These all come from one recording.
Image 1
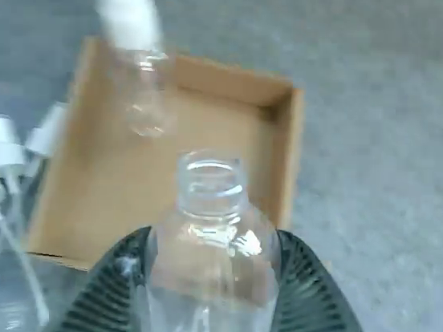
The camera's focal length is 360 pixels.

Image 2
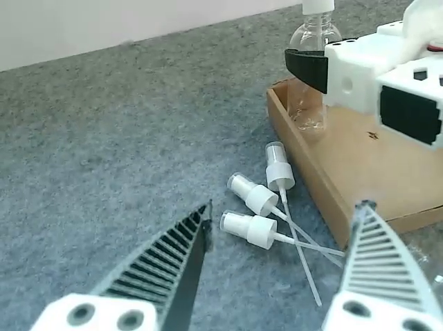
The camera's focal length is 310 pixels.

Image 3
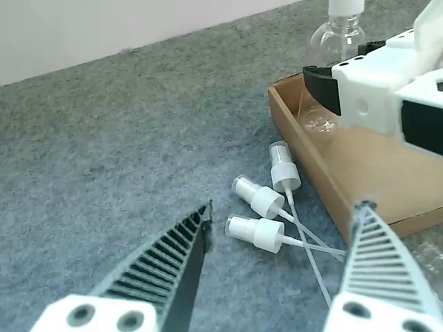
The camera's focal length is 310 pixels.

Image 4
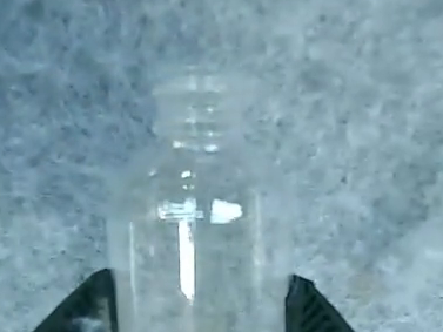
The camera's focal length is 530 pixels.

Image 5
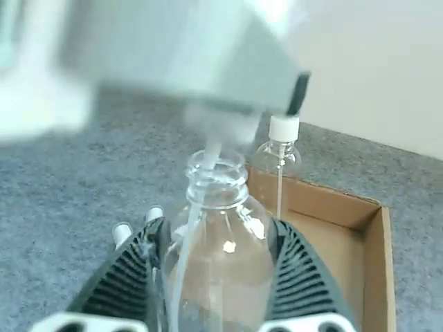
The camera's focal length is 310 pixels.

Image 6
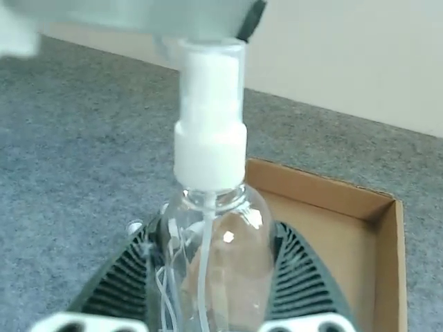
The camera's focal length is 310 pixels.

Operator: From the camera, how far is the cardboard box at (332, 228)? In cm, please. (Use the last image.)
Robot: 31.1 centimetres
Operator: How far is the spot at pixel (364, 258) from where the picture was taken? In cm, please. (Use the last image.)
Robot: 28.8 centimetres
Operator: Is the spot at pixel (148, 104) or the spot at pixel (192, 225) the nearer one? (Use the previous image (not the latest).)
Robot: The spot at pixel (192, 225)
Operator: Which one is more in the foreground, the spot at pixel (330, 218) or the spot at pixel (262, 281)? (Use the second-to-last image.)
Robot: The spot at pixel (262, 281)
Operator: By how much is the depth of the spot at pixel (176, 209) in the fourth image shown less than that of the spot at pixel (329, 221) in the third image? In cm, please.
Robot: 11.3 centimetres
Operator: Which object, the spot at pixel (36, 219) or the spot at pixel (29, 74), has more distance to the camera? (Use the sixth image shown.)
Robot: The spot at pixel (29, 74)
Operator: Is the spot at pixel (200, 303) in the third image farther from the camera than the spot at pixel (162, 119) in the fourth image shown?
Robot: Yep
